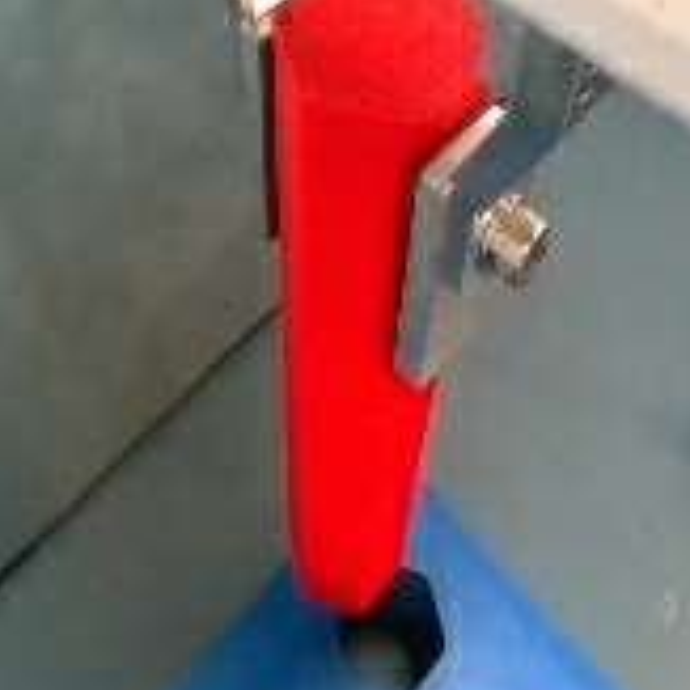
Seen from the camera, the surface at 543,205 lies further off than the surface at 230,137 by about 8 centimeters.
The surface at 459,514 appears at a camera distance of 33 centimeters.
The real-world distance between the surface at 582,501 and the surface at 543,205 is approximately 17 centimeters.
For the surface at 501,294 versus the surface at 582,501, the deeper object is the surface at 501,294.
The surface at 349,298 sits 15 centimeters from the camera.
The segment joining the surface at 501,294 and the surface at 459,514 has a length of 12 centimeters.
